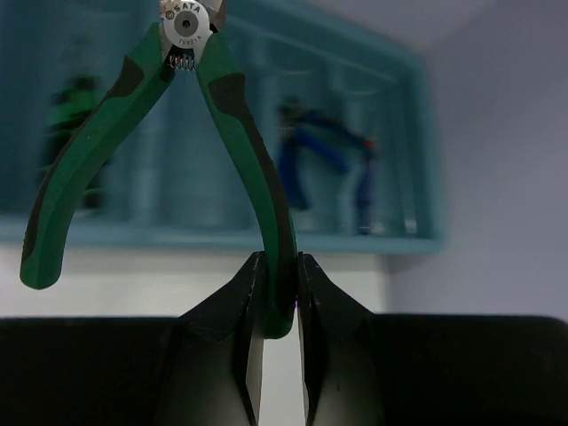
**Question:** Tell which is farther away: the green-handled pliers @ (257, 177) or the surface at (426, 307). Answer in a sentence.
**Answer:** The surface at (426, 307) is the more distant one.

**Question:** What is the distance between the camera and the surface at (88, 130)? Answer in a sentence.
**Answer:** That's 12.7 cm.

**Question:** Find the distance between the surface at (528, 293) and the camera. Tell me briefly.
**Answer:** Approximately 38.7 cm.

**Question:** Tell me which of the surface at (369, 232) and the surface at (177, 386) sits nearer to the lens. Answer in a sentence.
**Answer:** The surface at (177, 386) is nearer.

